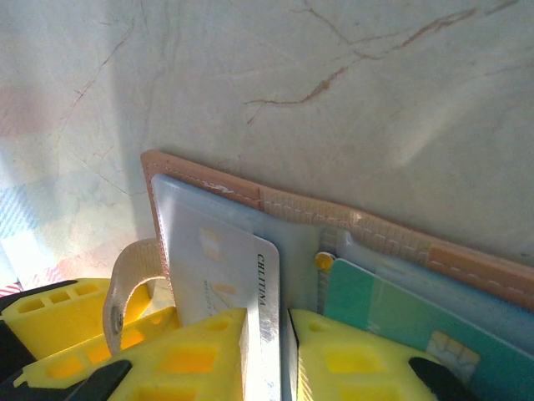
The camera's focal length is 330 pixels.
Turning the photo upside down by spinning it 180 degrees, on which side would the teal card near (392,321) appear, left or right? left
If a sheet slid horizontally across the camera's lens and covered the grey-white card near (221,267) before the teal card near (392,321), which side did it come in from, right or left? left
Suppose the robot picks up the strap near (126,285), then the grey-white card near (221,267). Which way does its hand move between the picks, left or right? right
